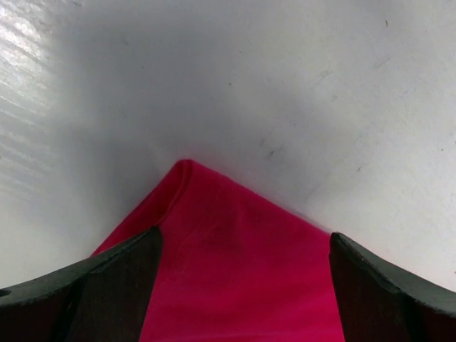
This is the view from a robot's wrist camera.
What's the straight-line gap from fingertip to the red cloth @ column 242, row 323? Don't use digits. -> Ninety-one millimetres
